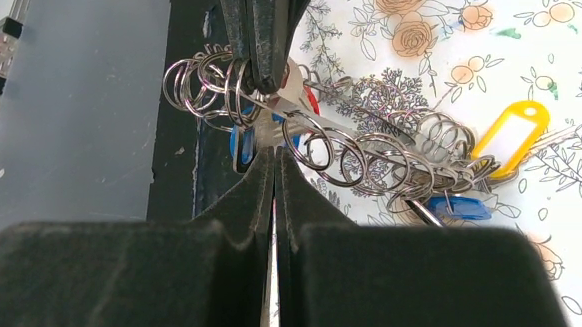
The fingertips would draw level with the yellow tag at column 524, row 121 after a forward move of 4.7 centimetres.
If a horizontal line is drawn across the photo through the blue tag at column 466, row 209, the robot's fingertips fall above it.
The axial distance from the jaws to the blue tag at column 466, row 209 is 0.8 centimetres.
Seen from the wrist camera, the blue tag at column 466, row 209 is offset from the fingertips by 9.8 centimetres to the right.
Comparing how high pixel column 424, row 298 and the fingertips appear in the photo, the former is lower.
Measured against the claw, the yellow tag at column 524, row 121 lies right.
